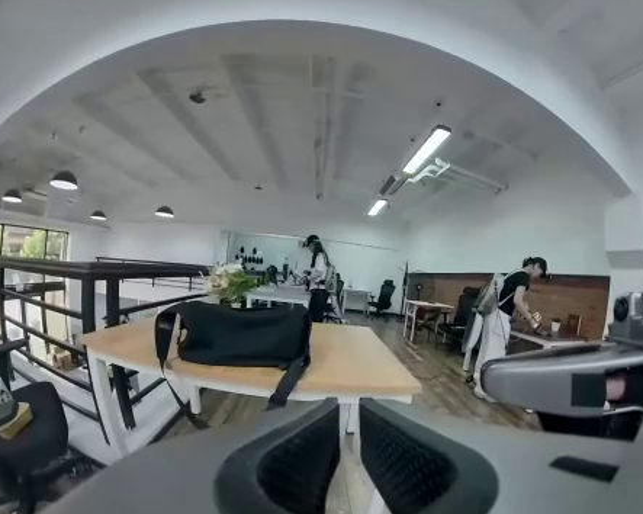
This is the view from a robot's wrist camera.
Operator: Need the closer of the spot at (269, 315) and the spot at (421, 370) to the camera. Answer in JSON.
Robot: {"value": "spot at (269, 315)"}
Operator: For this image, is the spot at (547, 254) less than 1 meter away from the camera? Answer in JSON.
Robot: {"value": false}
Operator: How far does the camera sit from the spot at (511, 276) in m? Roughly is fine. Answer in JSON.
Robot: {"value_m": 1.6}
Operator: How far from the camera would you say the spot at (536, 217) is in m? Roughly is fine. Answer in JSON.
Robot: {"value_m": 2.1}
Operator: is the spot at (276, 250) behind the spot at (447, 382) depth-wise
Answer in JSON.
Robot: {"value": true}
